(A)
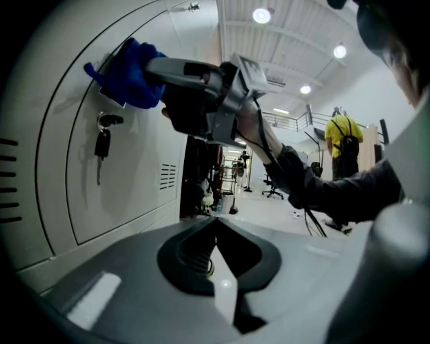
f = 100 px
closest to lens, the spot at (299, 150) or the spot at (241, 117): the spot at (241, 117)
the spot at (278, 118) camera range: 381.9 cm
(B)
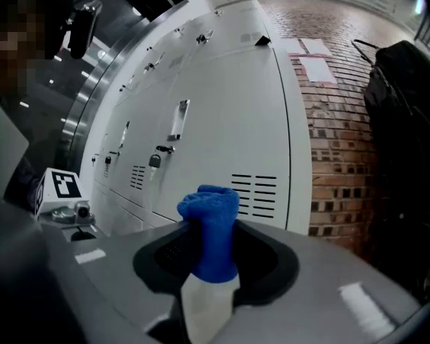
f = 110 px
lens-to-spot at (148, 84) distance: 37.3 cm
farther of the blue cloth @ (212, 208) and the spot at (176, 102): the spot at (176, 102)
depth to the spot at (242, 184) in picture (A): 333.5 cm
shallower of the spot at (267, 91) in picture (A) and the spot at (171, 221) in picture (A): the spot at (267, 91) in picture (A)
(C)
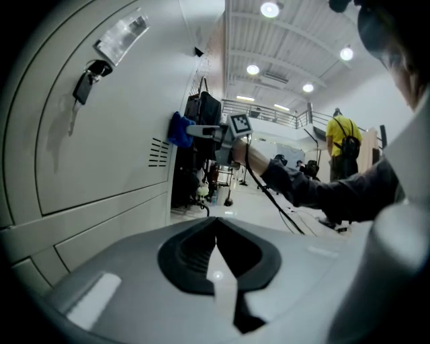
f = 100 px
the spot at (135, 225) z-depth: 15.1 cm
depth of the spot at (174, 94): 21.5 cm
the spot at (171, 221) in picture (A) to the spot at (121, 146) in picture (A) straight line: 24.6 cm
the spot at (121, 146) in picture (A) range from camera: 11.3 cm
